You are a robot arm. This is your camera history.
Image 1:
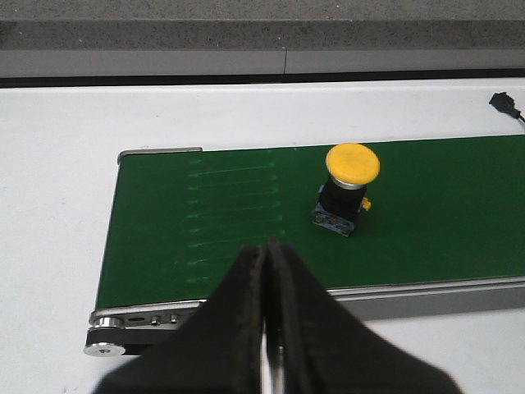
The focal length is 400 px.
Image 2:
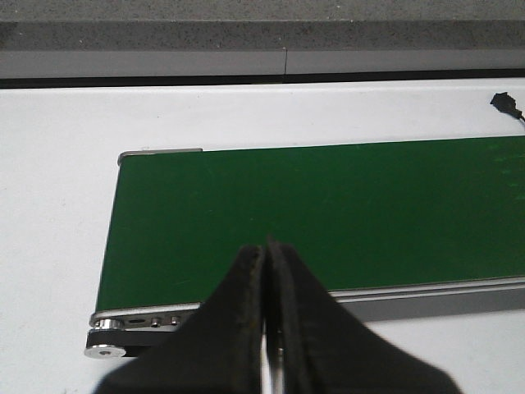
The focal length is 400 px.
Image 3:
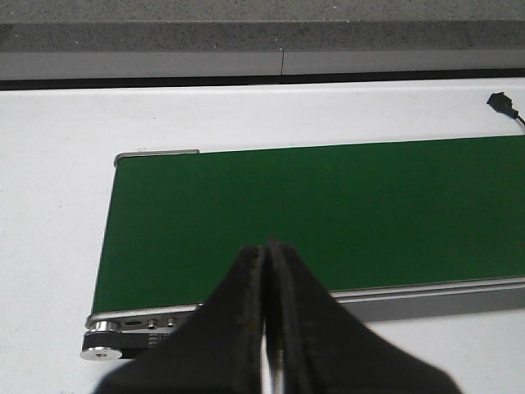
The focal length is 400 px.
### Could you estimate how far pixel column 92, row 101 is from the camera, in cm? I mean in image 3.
Estimated at 52.8 centimeters.

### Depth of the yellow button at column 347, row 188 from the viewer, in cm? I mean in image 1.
29.5 centimeters from the camera.

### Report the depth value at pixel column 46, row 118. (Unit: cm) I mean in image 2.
50.5 centimeters.

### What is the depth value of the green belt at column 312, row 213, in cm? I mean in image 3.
It's roughly 34.9 centimeters from the lens.

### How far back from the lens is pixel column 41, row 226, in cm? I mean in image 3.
It's roughly 40.9 centimeters from the lens.

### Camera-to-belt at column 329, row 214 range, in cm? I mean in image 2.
34.8 centimeters.

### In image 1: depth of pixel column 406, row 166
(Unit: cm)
That's 38.5 centimeters.

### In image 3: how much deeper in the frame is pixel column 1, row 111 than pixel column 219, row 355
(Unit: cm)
About 44.7 centimeters.

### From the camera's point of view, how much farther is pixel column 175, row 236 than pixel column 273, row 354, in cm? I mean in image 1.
My estimate is 22.0 centimeters.

